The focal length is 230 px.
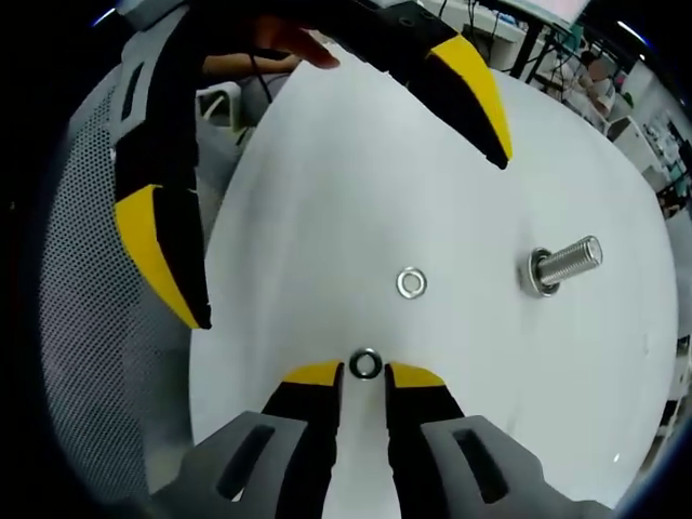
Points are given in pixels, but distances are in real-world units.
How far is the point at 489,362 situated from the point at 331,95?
0.277 m

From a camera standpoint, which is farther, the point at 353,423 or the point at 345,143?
the point at 345,143

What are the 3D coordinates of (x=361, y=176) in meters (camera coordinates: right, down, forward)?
(0.005, -0.065, 0.161)

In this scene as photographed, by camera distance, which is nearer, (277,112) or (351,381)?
(351,381)

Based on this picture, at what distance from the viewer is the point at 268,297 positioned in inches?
5.40

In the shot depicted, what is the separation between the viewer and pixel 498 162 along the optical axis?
0.066 m

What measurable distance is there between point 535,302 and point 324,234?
0.538 feet

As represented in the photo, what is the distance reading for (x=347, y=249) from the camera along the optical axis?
0.145 meters

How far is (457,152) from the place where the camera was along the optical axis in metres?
0.169

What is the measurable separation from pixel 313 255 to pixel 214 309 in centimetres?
8.0

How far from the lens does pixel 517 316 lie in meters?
0.130

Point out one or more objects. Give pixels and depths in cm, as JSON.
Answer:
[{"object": "washer", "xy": [366, 362], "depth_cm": 12.6}]

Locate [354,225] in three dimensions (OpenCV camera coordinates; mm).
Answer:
(-1, -26, 150)

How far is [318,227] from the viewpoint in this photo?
15.0 centimetres

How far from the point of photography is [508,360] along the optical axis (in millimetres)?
122

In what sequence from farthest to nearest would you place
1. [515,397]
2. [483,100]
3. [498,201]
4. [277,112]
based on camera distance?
[277,112]
[498,201]
[515,397]
[483,100]

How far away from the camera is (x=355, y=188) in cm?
15.8

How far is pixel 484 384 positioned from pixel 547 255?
0.327 ft
